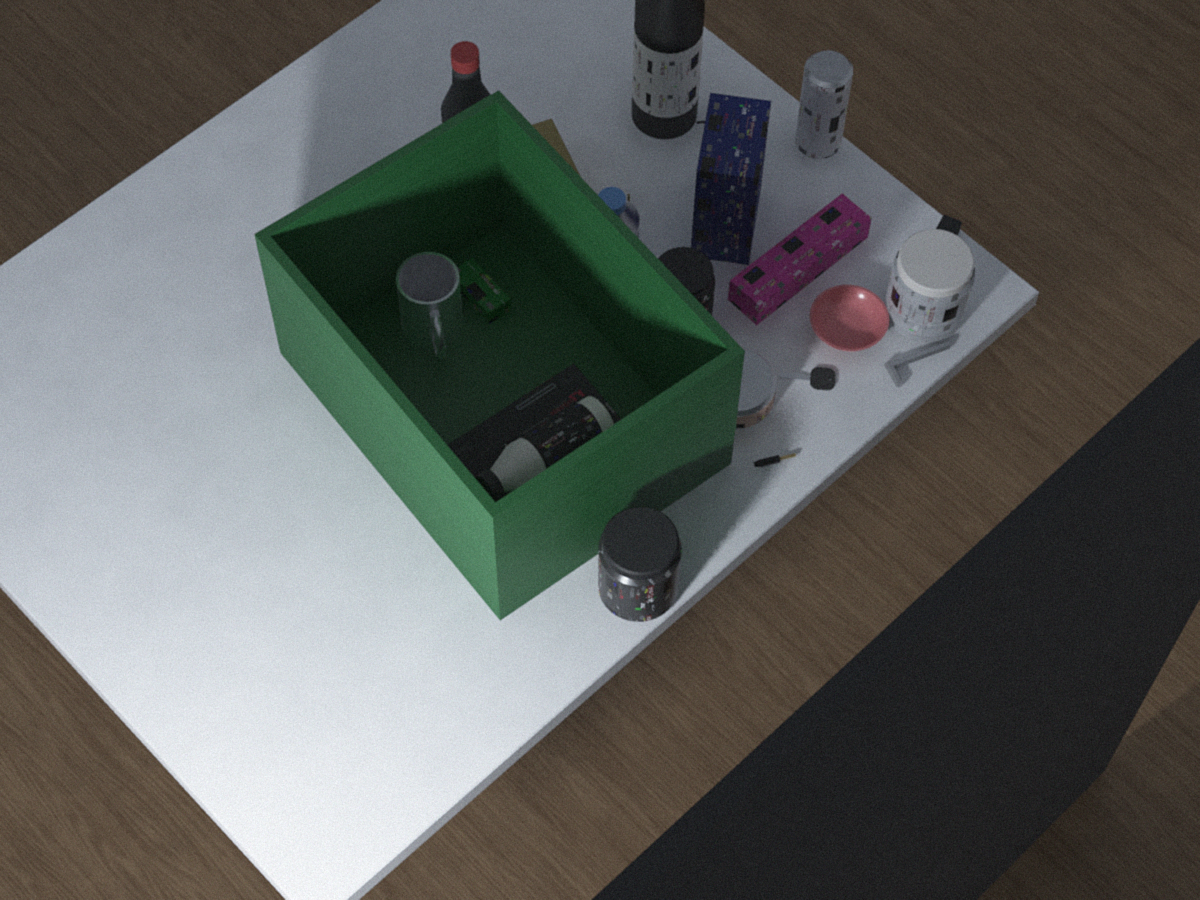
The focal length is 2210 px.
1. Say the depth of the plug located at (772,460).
Around 2.31 metres.
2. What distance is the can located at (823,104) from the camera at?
Its depth is about 2.42 metres.
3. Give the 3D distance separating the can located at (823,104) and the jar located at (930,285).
Somewhere around 0.26 metres.
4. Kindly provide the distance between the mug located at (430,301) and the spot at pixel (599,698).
The distance is about 0.89 metres.
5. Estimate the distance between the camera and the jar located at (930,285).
Estimated at 2.31 metres.
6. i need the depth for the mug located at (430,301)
Depth: 2.41 metres.
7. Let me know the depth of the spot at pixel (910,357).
Around 2.37 metres.
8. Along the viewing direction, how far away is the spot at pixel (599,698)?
Around 3.12 metres.
